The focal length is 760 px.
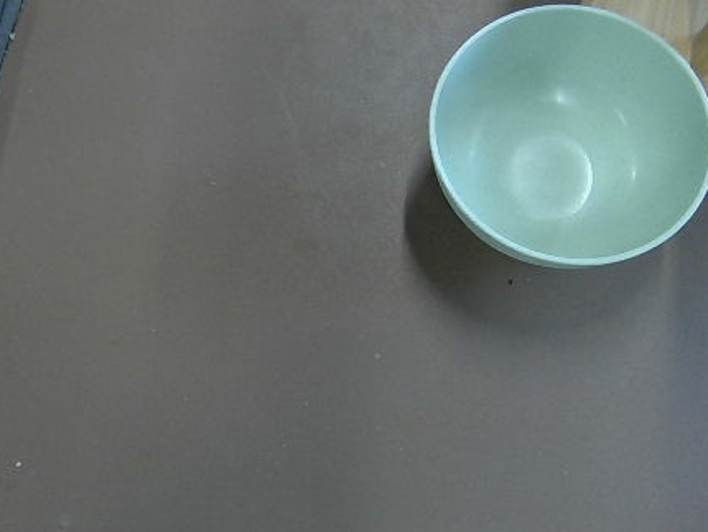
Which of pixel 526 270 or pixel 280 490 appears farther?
pixel 526 270

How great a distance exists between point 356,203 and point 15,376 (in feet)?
0.66

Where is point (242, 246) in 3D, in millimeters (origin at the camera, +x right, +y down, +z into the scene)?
(-60, -11, 409)

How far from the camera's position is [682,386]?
0.39 metres

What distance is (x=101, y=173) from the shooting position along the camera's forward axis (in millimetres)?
419

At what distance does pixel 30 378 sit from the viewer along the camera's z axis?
38.7cm

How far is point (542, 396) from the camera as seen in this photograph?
1.279 feet

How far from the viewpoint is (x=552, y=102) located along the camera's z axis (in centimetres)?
41.6

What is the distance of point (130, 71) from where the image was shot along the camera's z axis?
1.430 feet

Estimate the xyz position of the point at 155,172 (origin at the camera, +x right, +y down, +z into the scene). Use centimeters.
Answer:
(-11.0, -5.2, 41.9)

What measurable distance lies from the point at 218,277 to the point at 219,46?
0.14 meters

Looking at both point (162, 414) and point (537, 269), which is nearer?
point (162, 414)

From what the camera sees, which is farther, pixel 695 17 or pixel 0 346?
pixel 695 17

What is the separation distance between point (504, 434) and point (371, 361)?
76mm

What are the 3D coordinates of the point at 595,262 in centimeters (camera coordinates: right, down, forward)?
(10.8, -0.1, 34.8)

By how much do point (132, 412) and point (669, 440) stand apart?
0.27 meters

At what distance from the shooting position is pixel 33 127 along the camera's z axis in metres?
0.42

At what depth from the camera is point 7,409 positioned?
0.38m

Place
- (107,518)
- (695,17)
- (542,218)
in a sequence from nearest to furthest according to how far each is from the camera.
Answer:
1. (107,518)
2. (542,218)
3. (695,17)

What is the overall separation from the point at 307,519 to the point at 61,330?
6.36 inches

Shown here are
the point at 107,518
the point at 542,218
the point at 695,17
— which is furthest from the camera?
the point at 695,17

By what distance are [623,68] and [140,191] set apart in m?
0.26

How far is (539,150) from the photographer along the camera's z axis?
1.360 ft
